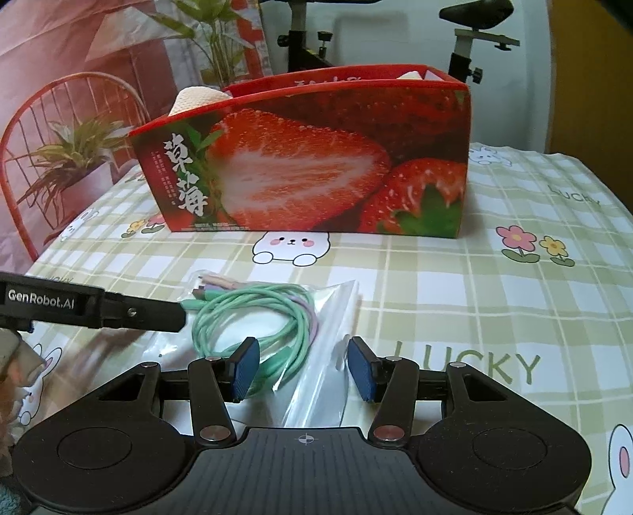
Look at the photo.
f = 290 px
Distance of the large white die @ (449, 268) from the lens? There isn't a large white die in this view.
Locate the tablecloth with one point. (514, 317)
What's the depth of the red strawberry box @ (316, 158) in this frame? About 21.1 cm from the camera.
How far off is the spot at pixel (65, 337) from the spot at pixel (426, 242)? Approximately 35.2 cm.
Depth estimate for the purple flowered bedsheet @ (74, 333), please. I can't see the purple flowered bedsheet here.
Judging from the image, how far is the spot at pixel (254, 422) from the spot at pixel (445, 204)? Around 20.1 cm, point to point.
